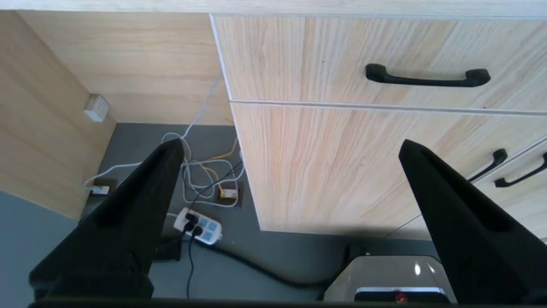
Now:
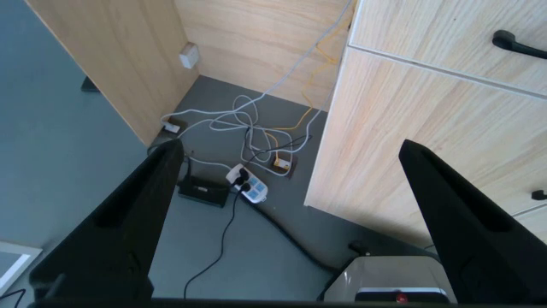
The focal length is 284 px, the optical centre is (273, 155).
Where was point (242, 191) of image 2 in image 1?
[195, 236]
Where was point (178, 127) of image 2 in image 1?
[107, 188]
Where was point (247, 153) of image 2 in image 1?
[190, 194]
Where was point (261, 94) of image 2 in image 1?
[188, 126]
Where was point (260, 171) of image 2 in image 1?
[208, 209]
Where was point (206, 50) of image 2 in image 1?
[114, 98]
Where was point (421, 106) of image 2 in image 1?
[328, 136]
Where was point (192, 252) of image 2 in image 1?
out of view
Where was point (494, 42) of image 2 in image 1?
[368, 76]
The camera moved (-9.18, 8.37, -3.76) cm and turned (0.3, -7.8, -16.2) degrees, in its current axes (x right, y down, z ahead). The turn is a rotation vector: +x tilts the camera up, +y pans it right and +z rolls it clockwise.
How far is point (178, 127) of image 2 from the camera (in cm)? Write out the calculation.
In image 1: (107, 188)
Lens distortion: small
Corrected for the turn = (107, 188) rotated by (-0.3, 7.8, 16.2) degrees = (152, 148)
Shift in x = 152 - 178 = -26 px
Pixels from centre = 152 - 273 = -121 px
Depth = (focal length × move right - pixels from centre × move ahead) / shift = (284 × (-9.18) - (-121) × (-3.76)) / (-26) = (-2607.12 - 454.96) / (-26) = -3062.08 / (-26) = 117.8 cm
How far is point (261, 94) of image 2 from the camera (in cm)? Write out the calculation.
In image 1: (188, 126)
Lens distortion: small
Corrected for the turn = (188, 126) rotated by (-0.3, 7.8, 16.2) degrees = (239, 112)
Shift in x = 239 - 261 = -22 px
Pixels from centre = 239 - 273 = -34 px
Depth = (focal length × move right - pixels from centre × move ahead) / shift = (284 × (-9.18) - (-34) × (-3.76)) / (-22) = (-2607.12 - 127.84) / (-22) = -2734.96 / (-22) = 124.3 cm
